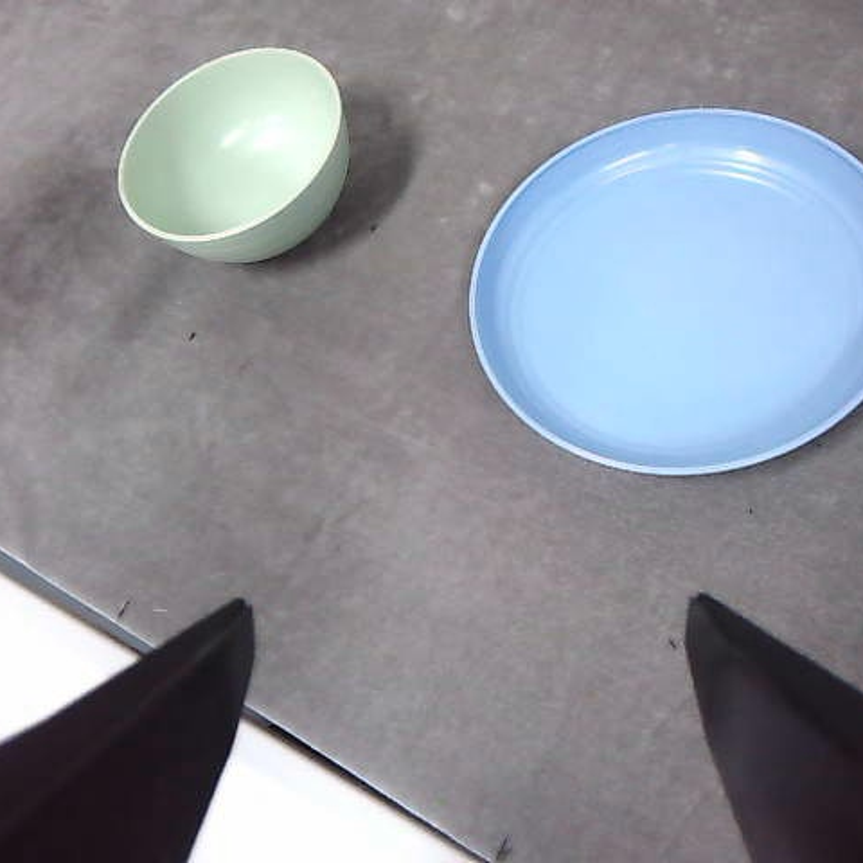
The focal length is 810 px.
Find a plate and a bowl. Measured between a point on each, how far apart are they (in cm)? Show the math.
Plate: pixel (691, 288), depth ≈ 39.9 cm
Bowl: pixel (236, 155), depth ≈ 50.9 cm
Gap in the image plane ≈ 27.4 cm
Depth gap = 50.9 − 39.9 = 11.0 cm
Total distance = √(gap in the image plane² + depth gap²) = √(27.4² + 11.0²) = 29.5 cm
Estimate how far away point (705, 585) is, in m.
0.345
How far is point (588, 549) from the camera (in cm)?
36.4
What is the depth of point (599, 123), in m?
0.464
